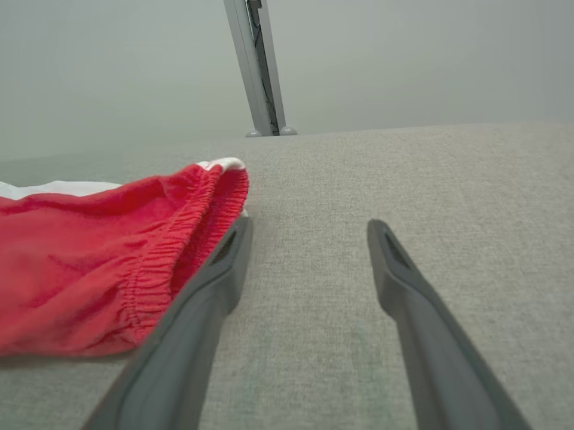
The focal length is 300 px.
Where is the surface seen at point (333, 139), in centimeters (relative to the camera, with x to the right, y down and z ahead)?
(5.3, -8.5, 32.5)

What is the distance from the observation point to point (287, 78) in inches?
22.61

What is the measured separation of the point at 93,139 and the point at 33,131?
0.15 meters

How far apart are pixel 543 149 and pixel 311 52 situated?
1.403ft

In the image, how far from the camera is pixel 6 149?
2.481 feet

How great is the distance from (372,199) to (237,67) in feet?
1.56

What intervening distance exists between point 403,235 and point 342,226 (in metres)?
0.04

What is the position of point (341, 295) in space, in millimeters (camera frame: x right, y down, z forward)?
(30, 44, 157)

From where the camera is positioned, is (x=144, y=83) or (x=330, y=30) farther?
(x=144, y=83)

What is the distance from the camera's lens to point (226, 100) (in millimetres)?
610

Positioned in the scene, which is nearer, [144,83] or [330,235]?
[330,235]

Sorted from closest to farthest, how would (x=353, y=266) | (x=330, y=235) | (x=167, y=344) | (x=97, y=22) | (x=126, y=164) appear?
(x=167, y=344) → (x=353, y=266) → (x=330, y=235) → (x=126, y=164) → (x=97, y=22)

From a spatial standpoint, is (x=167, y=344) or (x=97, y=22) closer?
(x=167, y=344)

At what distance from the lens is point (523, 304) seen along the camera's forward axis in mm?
136

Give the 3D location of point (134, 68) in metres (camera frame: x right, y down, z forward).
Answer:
(-0.301, -0.289, 0.596)

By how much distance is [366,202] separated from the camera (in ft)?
0.70

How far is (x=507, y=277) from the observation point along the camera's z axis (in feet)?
0.49

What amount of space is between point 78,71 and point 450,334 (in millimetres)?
780

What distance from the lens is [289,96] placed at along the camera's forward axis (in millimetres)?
596

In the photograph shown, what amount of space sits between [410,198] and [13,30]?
796 millimetres

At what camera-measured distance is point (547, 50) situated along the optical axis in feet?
1.50

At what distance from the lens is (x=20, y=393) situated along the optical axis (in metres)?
0.15

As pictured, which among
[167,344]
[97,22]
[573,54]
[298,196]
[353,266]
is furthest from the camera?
[97,22]
